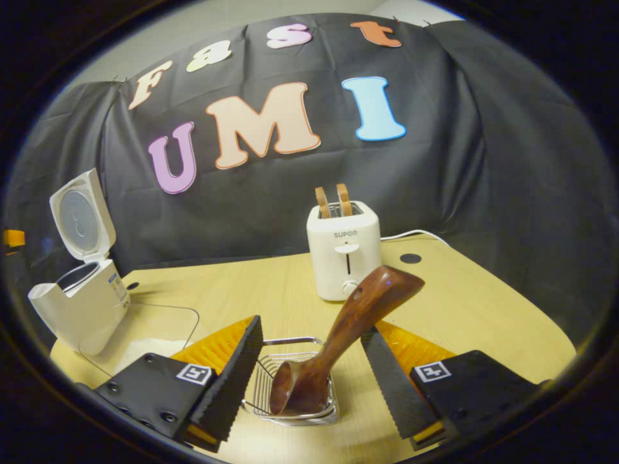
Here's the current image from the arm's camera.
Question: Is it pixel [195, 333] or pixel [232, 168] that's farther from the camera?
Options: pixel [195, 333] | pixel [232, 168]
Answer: pixel [232, 168]

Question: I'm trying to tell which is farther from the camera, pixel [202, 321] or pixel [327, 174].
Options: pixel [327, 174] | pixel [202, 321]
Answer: pixel [327, 174]

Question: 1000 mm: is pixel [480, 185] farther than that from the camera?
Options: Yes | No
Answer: No

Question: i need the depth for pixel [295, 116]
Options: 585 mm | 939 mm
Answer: 585 mm

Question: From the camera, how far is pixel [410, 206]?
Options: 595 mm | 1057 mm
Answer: 595 mm

